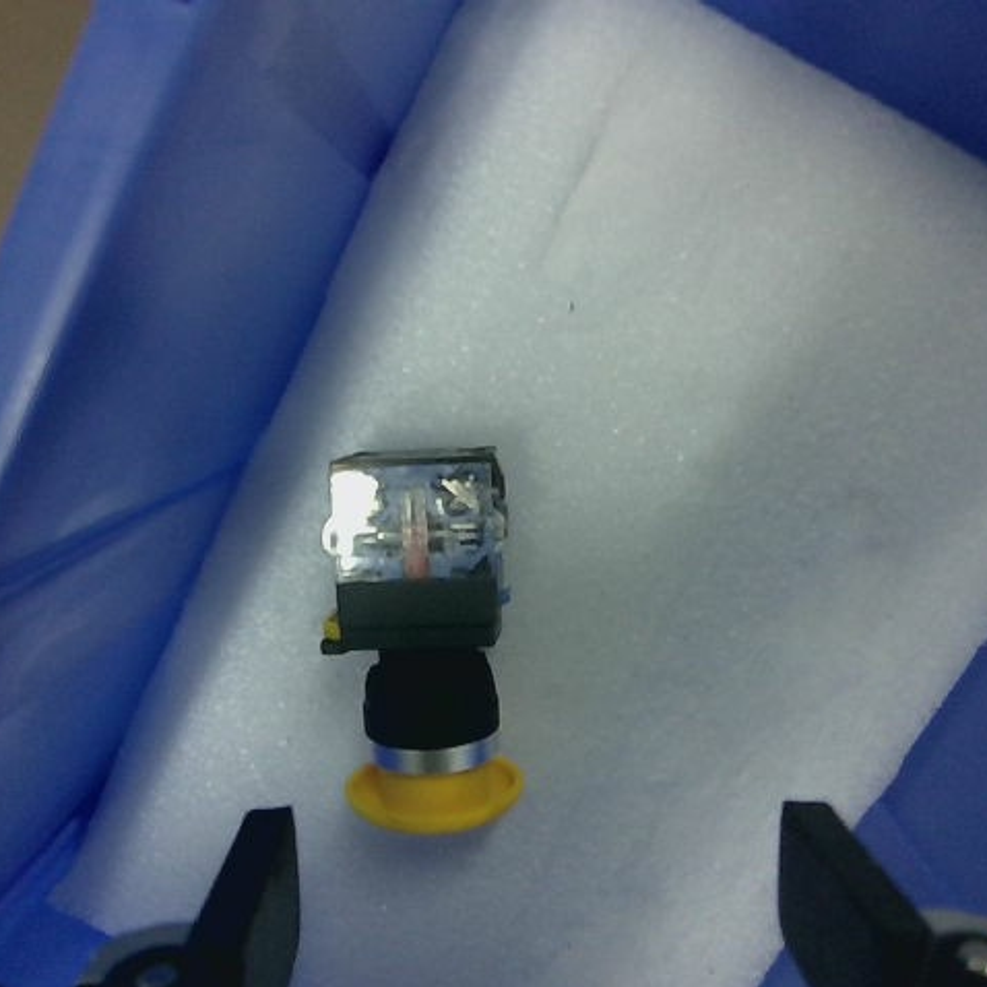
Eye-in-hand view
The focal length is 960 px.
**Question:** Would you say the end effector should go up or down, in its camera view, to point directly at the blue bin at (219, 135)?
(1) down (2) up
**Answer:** (2) up

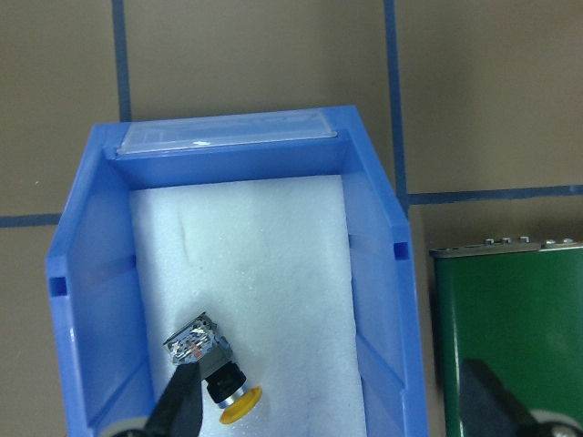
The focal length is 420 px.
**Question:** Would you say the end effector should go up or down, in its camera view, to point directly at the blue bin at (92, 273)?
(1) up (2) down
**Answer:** (1) up

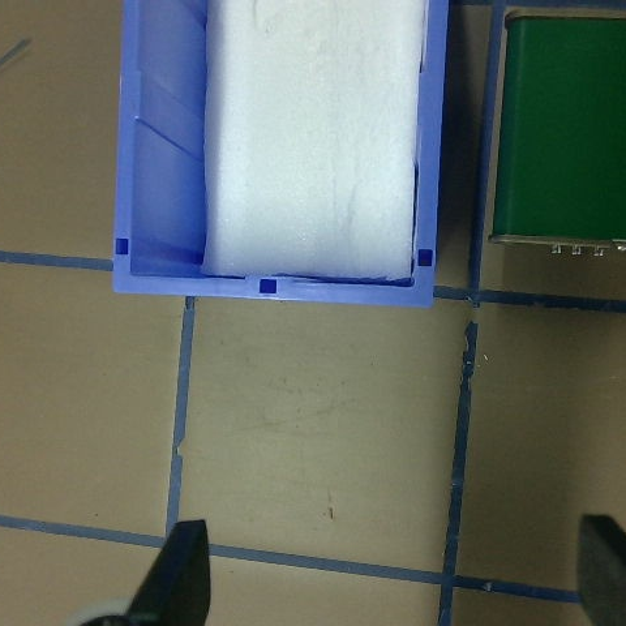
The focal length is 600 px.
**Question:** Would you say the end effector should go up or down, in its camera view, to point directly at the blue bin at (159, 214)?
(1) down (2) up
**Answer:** (2) up

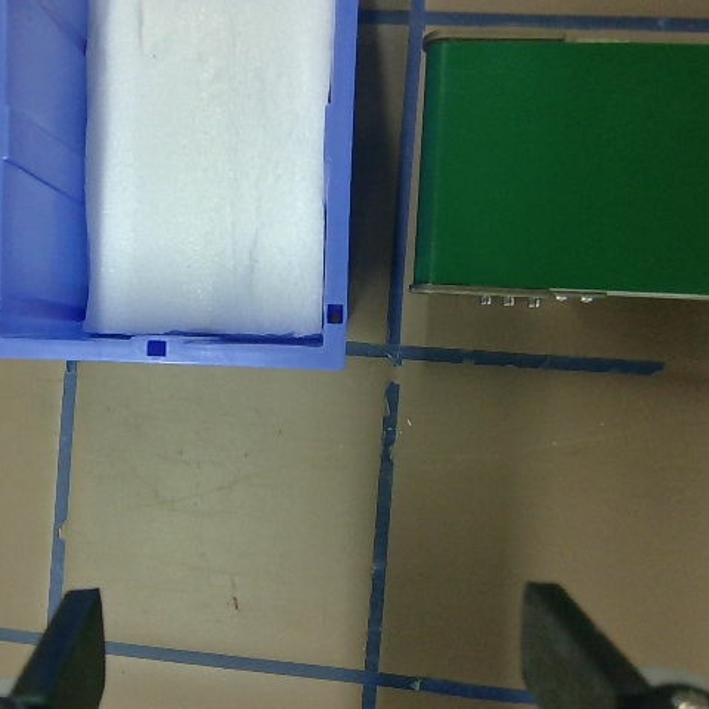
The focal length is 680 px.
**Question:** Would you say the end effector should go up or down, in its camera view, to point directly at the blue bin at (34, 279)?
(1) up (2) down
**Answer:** (1) up

